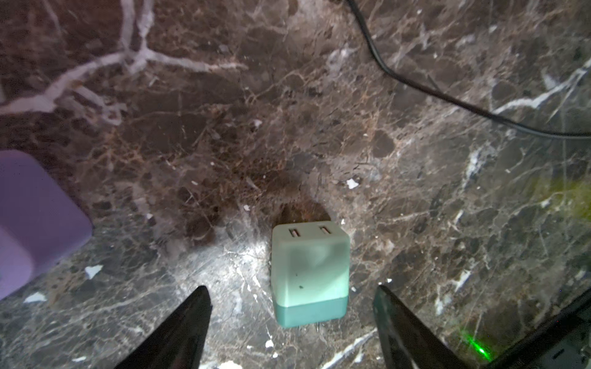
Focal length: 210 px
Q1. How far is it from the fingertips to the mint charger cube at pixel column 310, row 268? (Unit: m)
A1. approximately 0.018 m

